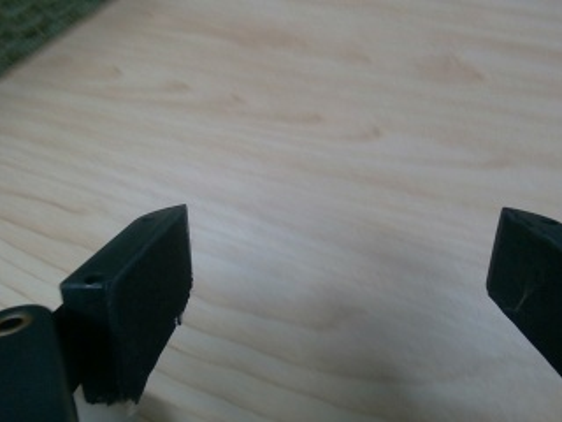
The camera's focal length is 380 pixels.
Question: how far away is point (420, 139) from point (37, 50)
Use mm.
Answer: approximately 256 mm

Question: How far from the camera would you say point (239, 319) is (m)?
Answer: approximately 0.151 m

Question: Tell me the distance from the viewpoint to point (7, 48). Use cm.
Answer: approximately 24.9 cm

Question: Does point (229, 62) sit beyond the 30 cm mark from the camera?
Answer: no

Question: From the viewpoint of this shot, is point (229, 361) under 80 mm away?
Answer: no

